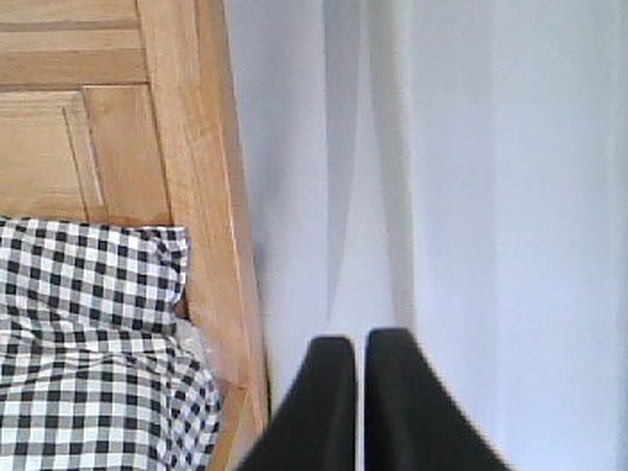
1. What's farther from the viewpoint: the surface at (x=462, y=443) or the surface at (x=118, y=300)? Answer in a sentence.
Of the surface at (x=462, y=443) and the surface at (x=118, y=300), the more remote from the camera is the surface at (x=118, y=300).
2. Tell me if the surface at (x=586, y=291) is farther away than the surface at (x=72, y=52). Write 1 for yes and 0 for no.
1
3. Checking: how far is the surface at (x=238, y=88) from my camera right now? Answer in a sentence.
In camera coordinates, the surface at (x=238, y=88) has a depth of 89.8 cm.
4. how far away is the surface at (x=528, y=129) from the camera in this shot
Answer in a sentence.
The camera sees the surface at (x=528, y=129) at a depth of 87.4 cm.
5. What distance separates the surface at (x=13, y=254) from the camera? Answer in a sentence.
The surface at (x=13, y=254) lies at roughly 84.2 cm from the camera.
6. Q: distance between the surface at (x=118, y=300) and the surface at (x=13, y=254)? Answer in a sentence.
A straight line from the surface at (x=118, y=300) to the surface at (x=13, y=254) would be 10.6 cm long.
7. Please give distance of the surface at (x=586, y=291) from the surface at (x=72, y=52). Answer in a sentence.
The 3D distance between the surface at (x=586, y=291) and the surface at (x=72, y=52) comes to 57.0 cm.
